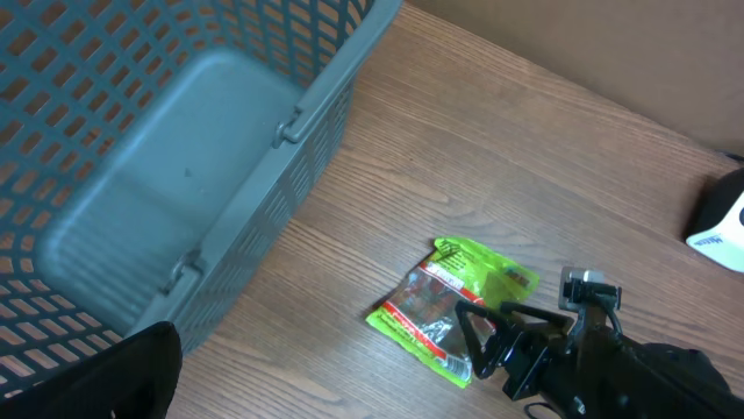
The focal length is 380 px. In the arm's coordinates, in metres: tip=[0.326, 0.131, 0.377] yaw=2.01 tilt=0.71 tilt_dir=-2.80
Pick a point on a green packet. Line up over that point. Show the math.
Green packet: pixel (463, 272)
Spot straight below the gripper: (347, 314)
Error right in the image: about 0.136 m
Error up in the image: about 0.049 m
Image right, in the arm's axes = (cos(yaw), sin(yaw)) = (cos(2.01), sin(2.01)) = (-0.425, 0.905)
Image up, in the arm's axes = (-sin(yaw), cos(yaw)) = (-0.905, -0.425)
Move = error right * image right + error up * image up = 0.136 * (-0.425, 0.905) + 0.049 * (-0.905, -0.425) = (-0.102, 0.102) m
New position = tip + move = (0.326, 0.131) + (-0.102, 0.102) = (0.224, 0.233) m
Length of the move = sqrt((-0.102)^2 + 0.102^2) = 0.144 m
Lined up before moving (within 0.02 m)? 0.144 >= 0.02, so no
